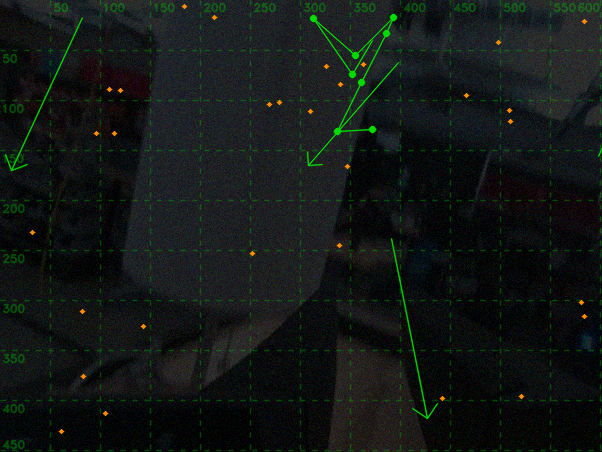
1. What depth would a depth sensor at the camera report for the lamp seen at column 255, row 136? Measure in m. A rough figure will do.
0.3 meters
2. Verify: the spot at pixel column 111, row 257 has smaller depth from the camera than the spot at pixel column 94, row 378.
no
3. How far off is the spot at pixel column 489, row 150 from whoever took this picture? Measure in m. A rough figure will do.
4.2 meters
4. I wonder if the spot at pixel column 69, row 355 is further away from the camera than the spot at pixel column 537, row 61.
no
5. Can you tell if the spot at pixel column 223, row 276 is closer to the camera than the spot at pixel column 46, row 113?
yes
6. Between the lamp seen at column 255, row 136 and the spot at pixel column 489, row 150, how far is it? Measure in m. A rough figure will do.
4.4 meters
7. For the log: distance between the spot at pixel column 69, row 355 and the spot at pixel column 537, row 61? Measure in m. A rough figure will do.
4.4 meters
